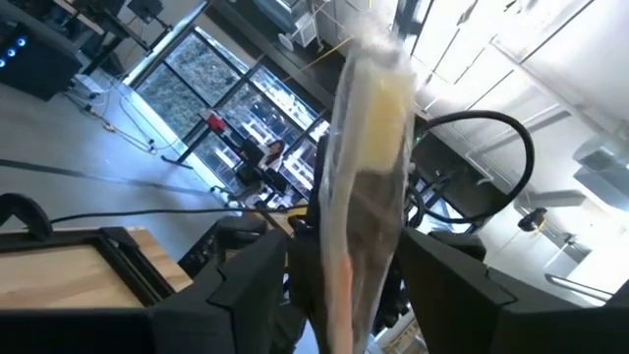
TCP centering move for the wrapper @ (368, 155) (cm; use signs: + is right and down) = (+0.5, -3.0)
